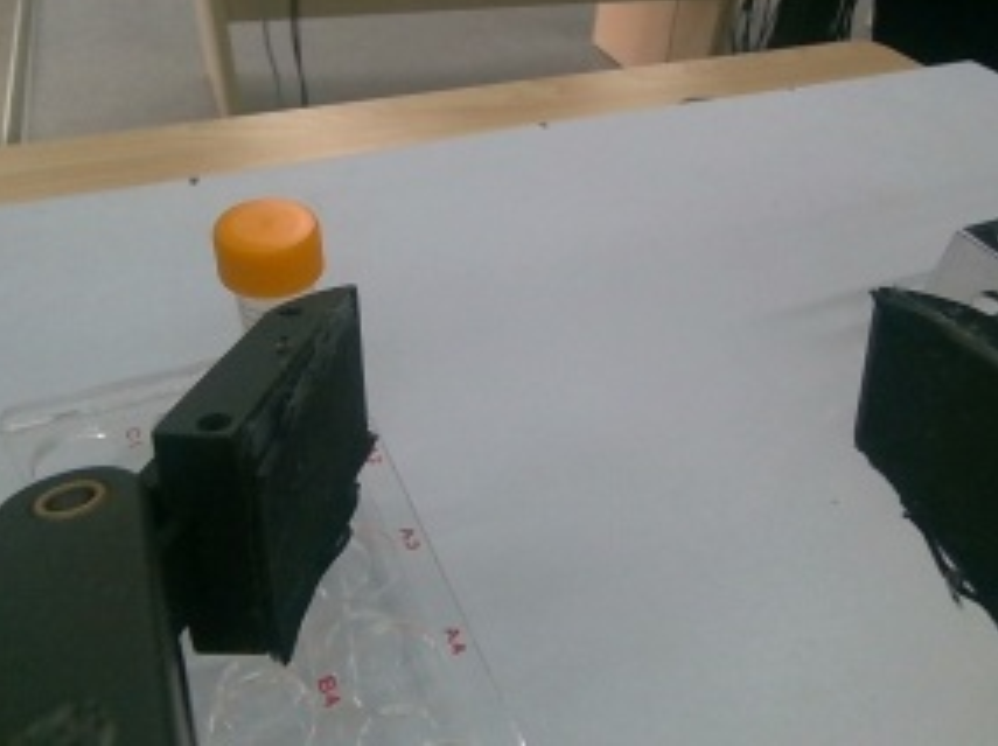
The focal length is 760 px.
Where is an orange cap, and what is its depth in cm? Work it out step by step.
Location: (271, 246)
Endpoints: (215, 248), (320, 248)
Size in the image = 320 - 215 = 105 px
Physical size ≈ 2.0 cm
Depth = focal length * physical size / size in the image = 760 * 2.0 / 105 = 14.5 cm
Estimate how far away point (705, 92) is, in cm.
56.1
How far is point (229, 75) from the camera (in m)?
1.537
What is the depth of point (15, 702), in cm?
4.5
